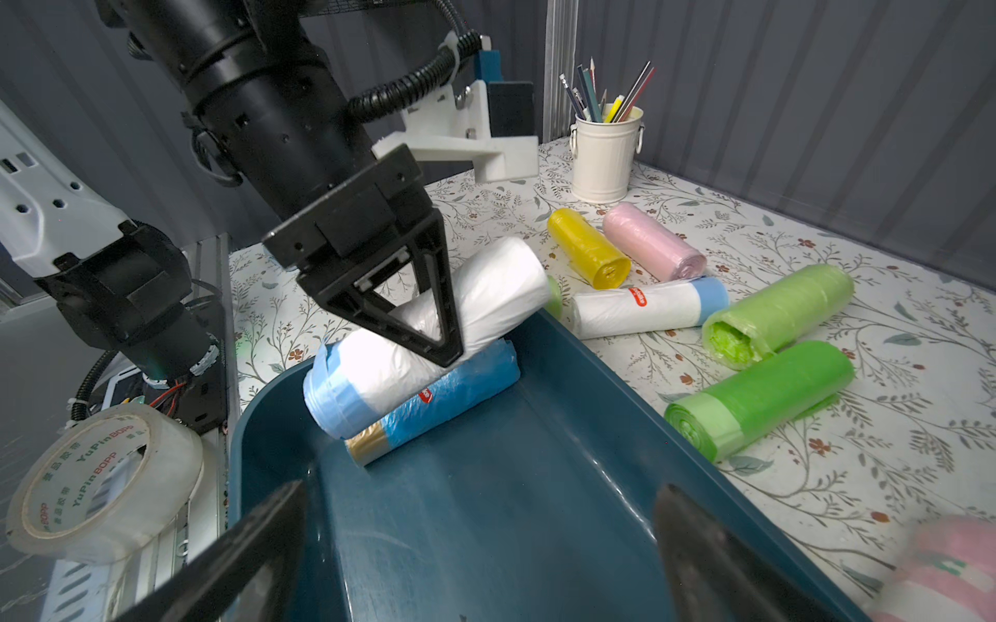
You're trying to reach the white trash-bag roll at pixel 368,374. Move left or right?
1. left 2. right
1
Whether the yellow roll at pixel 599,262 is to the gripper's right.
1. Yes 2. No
1
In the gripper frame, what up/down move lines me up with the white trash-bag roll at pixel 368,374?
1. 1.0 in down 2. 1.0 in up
1
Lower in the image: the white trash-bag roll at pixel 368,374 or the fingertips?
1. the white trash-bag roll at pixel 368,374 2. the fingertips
2
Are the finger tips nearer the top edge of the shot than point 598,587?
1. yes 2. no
1
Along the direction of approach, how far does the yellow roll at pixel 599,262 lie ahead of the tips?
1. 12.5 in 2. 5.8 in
1
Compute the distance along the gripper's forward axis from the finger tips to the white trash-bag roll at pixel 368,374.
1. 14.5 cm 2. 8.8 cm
2
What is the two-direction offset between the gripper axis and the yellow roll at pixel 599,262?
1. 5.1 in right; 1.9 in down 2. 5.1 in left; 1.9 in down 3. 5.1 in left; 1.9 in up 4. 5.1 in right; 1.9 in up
1
